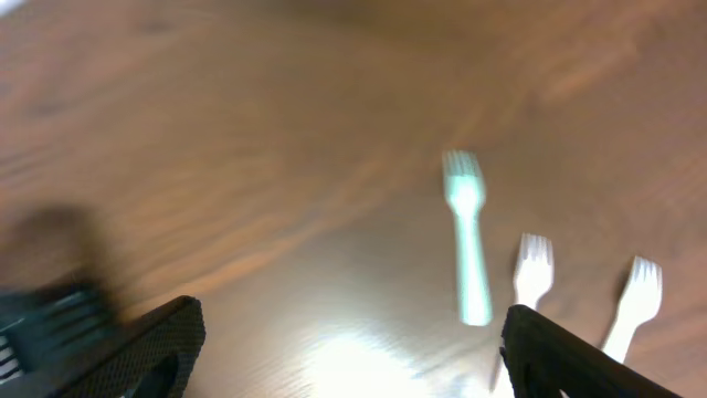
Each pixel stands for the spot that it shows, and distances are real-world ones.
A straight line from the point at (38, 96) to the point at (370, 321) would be 37 centimetres long.
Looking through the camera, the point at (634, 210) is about 31 centimetres away.
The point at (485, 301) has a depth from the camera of 32 centimetres.
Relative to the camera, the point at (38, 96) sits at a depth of 33 centimetres.
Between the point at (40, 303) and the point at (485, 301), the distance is 38 centimetres.
